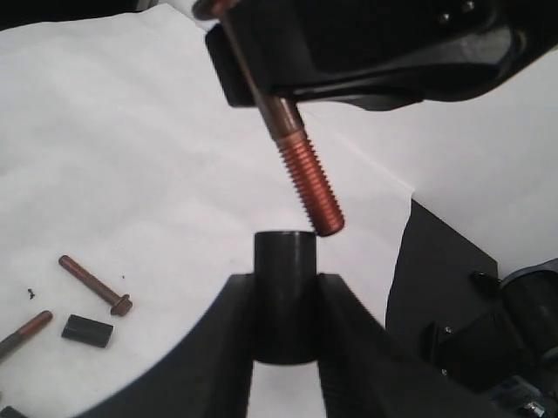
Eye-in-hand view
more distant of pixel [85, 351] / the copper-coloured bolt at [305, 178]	pixel [85, 351]
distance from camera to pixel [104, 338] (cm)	32.9
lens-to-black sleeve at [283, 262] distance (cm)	10.9
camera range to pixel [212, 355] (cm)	7.6
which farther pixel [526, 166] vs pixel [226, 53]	pixel [526, 166]
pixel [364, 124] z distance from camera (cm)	75.5
